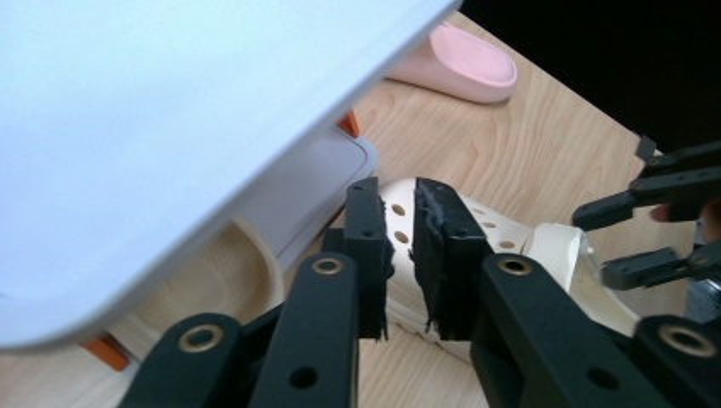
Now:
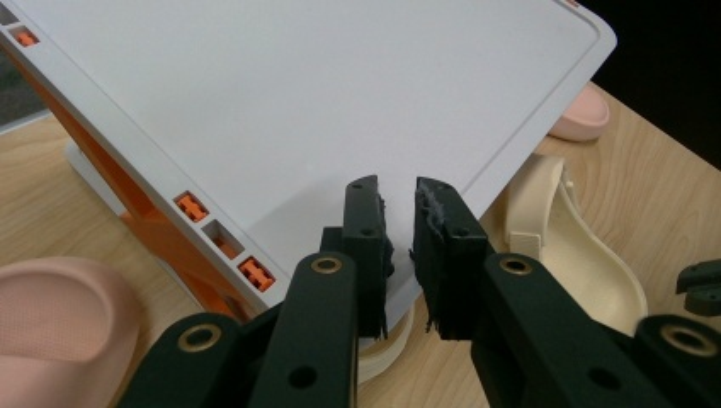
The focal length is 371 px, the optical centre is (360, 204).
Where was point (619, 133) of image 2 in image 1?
[530, 93]
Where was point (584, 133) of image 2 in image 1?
[493, 94]
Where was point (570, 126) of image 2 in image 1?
[479, 88]
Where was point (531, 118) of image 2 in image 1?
[350, 63]
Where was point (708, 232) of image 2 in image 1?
[610, 185]
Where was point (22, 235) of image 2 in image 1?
out of view
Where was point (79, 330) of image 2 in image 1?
out of view
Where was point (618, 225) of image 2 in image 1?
[525, 184]
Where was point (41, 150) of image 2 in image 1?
out of view
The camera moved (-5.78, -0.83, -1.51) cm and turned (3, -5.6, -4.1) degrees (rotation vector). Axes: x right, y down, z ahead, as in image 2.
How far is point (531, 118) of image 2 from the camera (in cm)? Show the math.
Match in image 1: (350, 63)
Lens distortion: small
With the camera's turn undone = (350, 63) rotated by (-3, 5.6, 4.1) degrees = (395, 85)
Disparity in x = 395 - 531 = -136 px
Pixels from centre = 395 - 360 = 35 px
Depth = (focal length * move right - pixels from centre * move ahead) / disparity = (371 * (-5.78) - 35 * (-1.51)) / (-136) = (-2144.38 - (-52.85)) / (-136) = -2091.53 / (-136) = 15.4 cm
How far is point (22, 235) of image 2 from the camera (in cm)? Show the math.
Match in image 1: out of view, so can't triangulate
Depth ~ 24.7 cm
